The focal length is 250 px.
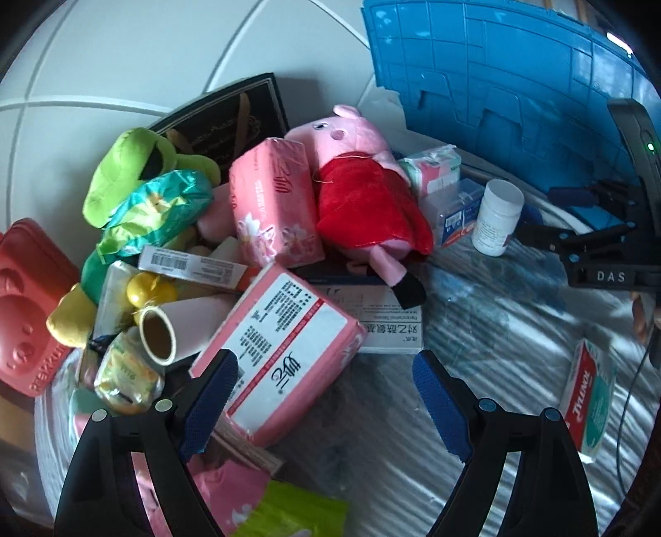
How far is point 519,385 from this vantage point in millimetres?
161

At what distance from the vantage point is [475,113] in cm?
26.8

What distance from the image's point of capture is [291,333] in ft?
0.536

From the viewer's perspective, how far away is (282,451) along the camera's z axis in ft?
0.570

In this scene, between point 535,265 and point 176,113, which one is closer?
point 535,265

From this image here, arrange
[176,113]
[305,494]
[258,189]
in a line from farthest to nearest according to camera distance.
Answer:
1. [176,113]
2. [258,189]
3. [305,494]

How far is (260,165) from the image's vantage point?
0.197m

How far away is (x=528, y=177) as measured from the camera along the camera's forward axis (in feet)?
0.952

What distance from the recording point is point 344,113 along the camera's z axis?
0.232 m

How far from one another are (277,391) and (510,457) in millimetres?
198

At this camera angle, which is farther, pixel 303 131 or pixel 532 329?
pixel 303 131

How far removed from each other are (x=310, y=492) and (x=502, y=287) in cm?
25.7

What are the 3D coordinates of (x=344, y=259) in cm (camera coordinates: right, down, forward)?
(1.9, -2.3, 25.4)

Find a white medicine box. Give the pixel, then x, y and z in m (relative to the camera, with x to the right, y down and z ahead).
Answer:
[388,326], at (0.052, 0.037, 0.206)

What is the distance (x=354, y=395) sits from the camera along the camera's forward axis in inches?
7.64

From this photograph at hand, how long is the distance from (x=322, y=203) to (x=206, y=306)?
13.6cm

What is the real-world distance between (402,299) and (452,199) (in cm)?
12.0

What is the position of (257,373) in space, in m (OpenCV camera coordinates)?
(-0.045, 0.060, 0.157)
